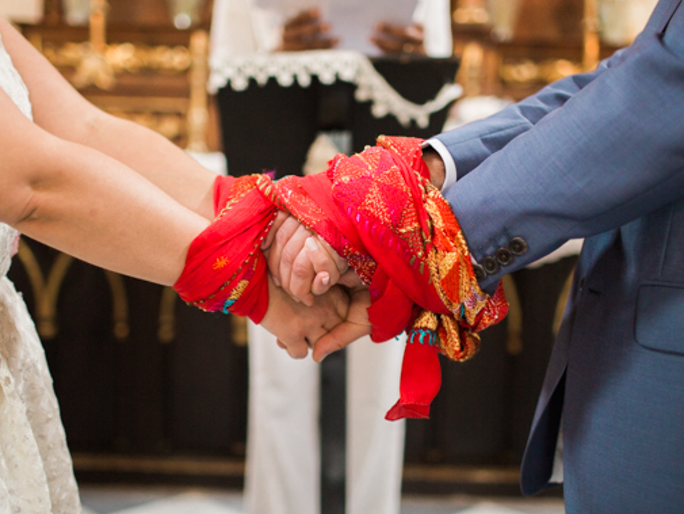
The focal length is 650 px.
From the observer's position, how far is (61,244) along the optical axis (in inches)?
25.8

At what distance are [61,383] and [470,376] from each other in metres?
1.33

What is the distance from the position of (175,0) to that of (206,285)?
2487 mm

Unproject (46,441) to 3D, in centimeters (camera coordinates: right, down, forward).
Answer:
(-35, 22, 76)

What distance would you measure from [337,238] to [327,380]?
1.56ft

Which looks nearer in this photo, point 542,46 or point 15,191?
point 15,191

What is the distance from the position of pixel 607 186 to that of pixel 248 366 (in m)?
1.60

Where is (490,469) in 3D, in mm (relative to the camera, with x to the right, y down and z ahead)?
(489, 698, 2137)

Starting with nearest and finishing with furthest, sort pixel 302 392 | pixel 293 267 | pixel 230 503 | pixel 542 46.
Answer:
pixel 293 267 → pixel 302 392 → pixel 230 503 → pixel 542 46

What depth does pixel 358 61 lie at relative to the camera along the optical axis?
3.71ft

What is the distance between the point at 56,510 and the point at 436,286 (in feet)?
1.72

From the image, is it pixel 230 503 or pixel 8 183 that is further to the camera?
pixel 230 503

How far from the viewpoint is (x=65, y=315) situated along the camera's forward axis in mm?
2063

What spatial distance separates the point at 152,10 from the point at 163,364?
1897 millimetres

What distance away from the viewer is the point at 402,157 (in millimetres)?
852

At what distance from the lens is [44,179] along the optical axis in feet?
1.99

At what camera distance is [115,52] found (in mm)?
2723

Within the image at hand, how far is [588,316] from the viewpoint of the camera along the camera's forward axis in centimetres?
75

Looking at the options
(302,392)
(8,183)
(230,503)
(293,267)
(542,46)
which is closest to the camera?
(8,183)

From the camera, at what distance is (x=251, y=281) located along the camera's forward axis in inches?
32.4

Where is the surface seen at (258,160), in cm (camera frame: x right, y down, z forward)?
(-17, -19, 127)

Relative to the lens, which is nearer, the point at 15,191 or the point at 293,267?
the point at 15,191

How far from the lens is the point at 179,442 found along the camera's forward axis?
214cm
